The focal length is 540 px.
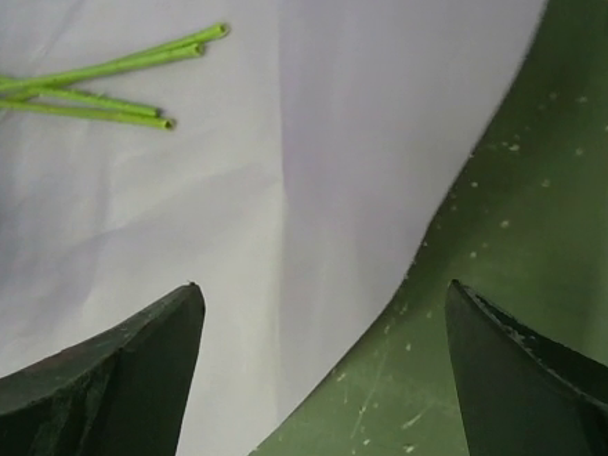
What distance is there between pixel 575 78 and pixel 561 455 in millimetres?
158

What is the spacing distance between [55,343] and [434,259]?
231 millimetres

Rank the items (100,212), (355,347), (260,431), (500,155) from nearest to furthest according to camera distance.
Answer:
1. (500,155)
2. (355,347)
3. (260,431)
4. (100,212)

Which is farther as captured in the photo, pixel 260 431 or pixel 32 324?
pixel 32 324

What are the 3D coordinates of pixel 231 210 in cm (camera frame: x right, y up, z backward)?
(-3.5, 0.8, -26.5)

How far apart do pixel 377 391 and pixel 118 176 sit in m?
0.184

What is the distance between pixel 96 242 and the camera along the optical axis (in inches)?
12.22

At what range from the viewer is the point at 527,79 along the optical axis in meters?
0.199

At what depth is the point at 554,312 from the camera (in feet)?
0.623

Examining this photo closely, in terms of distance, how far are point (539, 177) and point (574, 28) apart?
5.7cm

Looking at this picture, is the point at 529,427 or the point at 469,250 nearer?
the point at 529,427

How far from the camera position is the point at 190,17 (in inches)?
11.27

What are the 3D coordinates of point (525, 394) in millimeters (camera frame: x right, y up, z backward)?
(37, -28, -88)

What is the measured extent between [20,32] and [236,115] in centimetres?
19.1

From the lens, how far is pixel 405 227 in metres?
0.220

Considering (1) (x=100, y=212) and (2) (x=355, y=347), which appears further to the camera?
(1) (x=100, y=212)

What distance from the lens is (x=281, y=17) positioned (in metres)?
0.257

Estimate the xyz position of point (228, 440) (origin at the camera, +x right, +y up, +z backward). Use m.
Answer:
(-0.035, -0.100, -0.258)

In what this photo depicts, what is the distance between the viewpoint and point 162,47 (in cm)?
29.2

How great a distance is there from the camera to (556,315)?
189 millimetres

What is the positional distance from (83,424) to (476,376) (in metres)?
0.079

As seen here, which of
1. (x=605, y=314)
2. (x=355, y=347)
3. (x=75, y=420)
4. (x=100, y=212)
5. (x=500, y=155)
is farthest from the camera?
(x=100, y=212)

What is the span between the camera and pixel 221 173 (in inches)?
10.58
